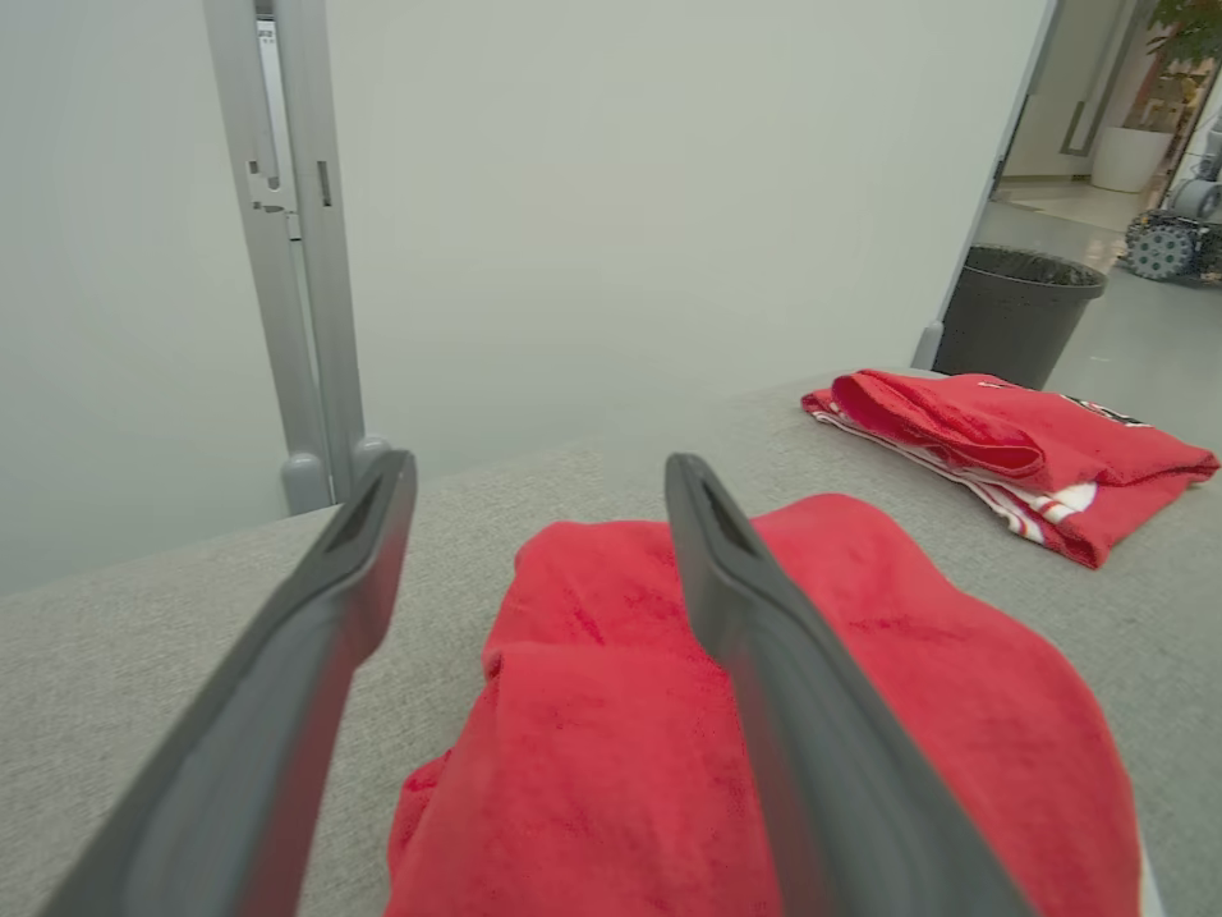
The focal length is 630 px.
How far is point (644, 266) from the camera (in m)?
0.703
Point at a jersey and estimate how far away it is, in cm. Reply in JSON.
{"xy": [1019, 446], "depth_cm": 35.2}
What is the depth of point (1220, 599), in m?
0.315
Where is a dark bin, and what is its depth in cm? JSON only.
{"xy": [1019, 306], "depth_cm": 113.5}
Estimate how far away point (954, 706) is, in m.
0.144
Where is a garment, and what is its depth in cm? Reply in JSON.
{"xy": [583, 718], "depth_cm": 13.5}
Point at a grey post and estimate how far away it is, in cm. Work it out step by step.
Position in the image: (304, 257)
Opposite edges: (249, 257), (345, 241)
Span in the image = sqrt((345 - 249)^2 + (257 - 241)^2) = 97 px
True span: about 7.9 cm
Depth = focal length * true span / span in the image = 630 * 7.9 / 97 = 51.3 cm
